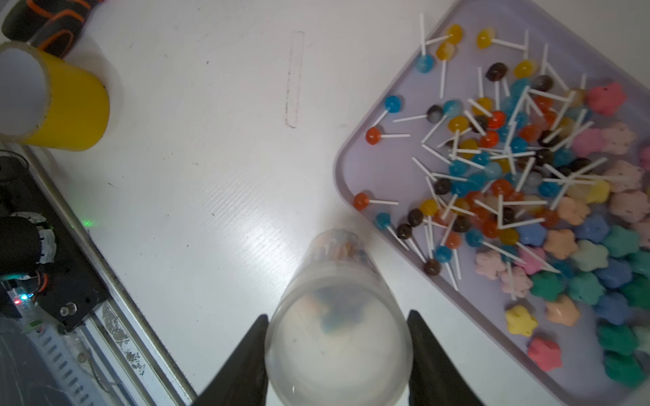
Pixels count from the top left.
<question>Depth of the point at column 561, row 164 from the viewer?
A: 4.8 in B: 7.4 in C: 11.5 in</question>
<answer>B</answer>
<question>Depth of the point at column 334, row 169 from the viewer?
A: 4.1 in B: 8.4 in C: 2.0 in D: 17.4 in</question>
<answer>B</answer>
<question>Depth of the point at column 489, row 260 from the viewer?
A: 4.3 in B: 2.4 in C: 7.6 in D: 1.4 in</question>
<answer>C</answer>
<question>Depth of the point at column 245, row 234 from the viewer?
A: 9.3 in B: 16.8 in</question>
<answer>A</answer>
